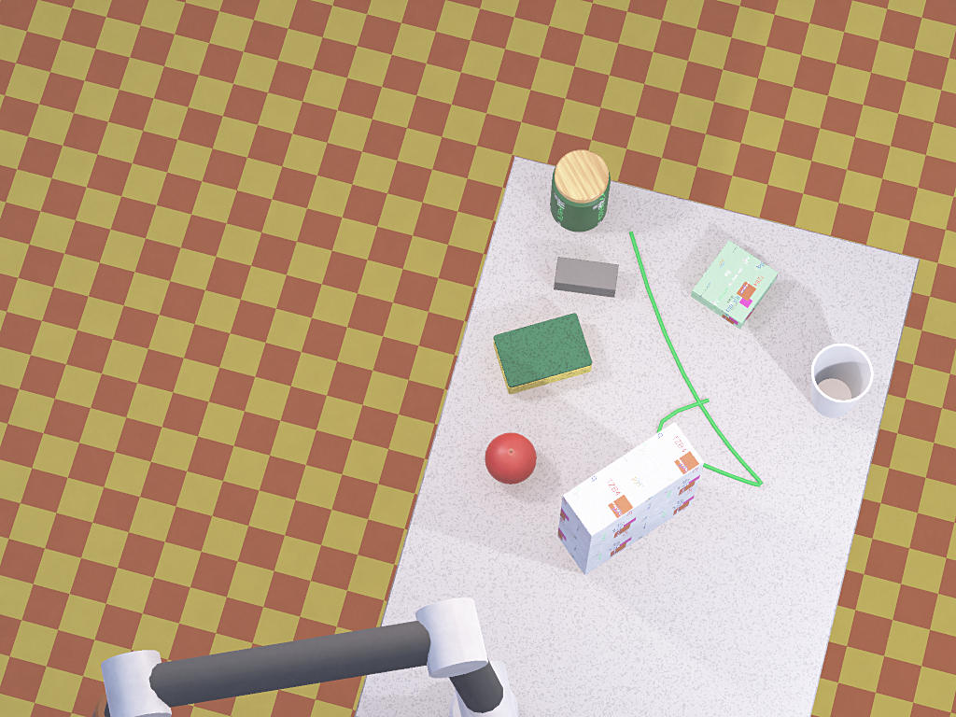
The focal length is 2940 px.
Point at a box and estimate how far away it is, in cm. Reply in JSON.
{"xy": [734, 284], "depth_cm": 381.8}
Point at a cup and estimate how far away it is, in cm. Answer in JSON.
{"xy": [839, 379], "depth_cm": 380.1}
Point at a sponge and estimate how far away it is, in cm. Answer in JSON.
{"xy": [542, 353], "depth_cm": 377.9}
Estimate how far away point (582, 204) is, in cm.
377.1
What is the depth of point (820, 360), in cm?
372.6
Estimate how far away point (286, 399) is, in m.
4.498
